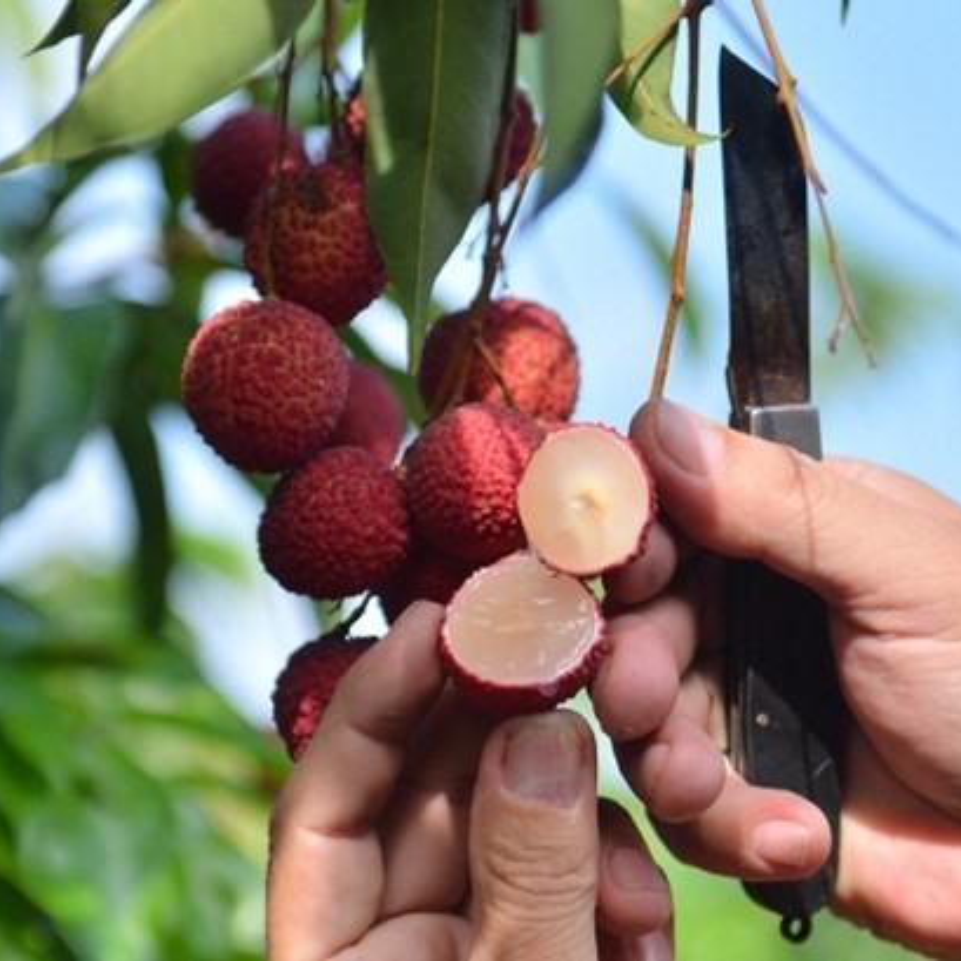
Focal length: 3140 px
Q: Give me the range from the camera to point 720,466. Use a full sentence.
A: The camera's distance to point 720,466 comes out to 61.3 centimetres.
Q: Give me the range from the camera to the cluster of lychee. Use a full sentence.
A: The camera's distance to the cluster of lychee comes out to 59.6 centimetres.
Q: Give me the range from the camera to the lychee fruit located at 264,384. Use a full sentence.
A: The camera's distance to the lychee fruit located at 264,384 comes out to 58.7 centimetres.
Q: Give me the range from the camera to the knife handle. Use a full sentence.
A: The camera's distance to the knife handle comes out to 65.8 centimetres.
